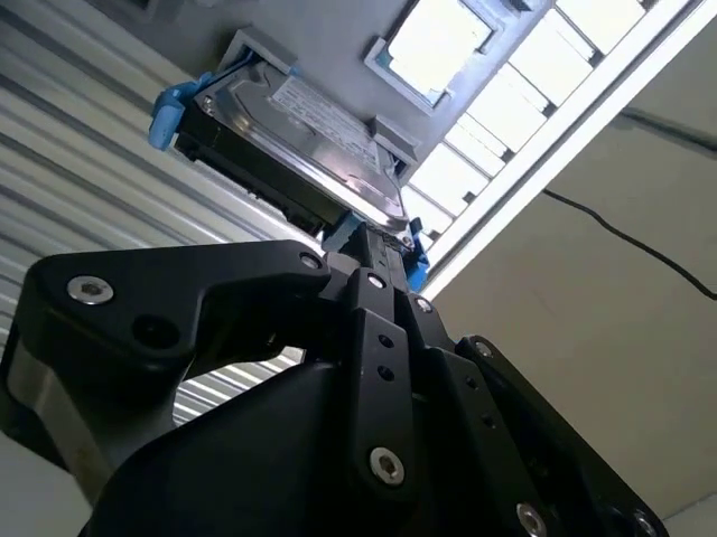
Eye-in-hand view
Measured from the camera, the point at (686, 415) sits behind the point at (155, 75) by 143.7 cm.
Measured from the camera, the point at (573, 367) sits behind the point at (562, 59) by 130.3 cm.
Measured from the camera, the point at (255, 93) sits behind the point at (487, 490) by 11.7 cm.
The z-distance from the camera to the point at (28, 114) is 29.9 cm.
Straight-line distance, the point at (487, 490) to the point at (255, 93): 17.1 cm.
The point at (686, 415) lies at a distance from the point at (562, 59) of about 198.6 cm.
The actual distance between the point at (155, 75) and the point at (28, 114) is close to 9.5 cm.
